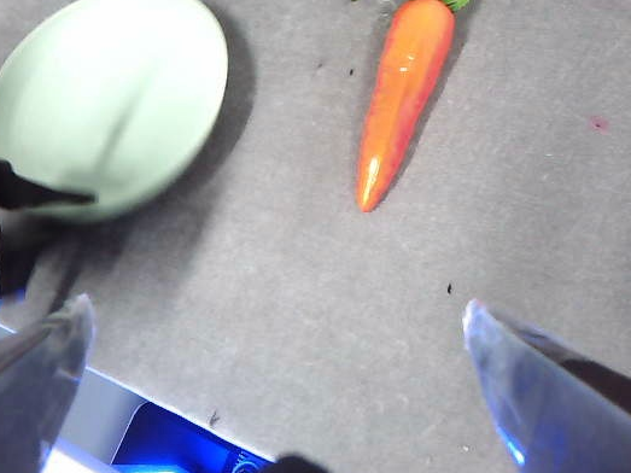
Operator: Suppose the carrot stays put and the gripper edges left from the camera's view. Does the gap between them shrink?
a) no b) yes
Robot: a
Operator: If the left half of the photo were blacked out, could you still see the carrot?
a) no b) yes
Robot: b
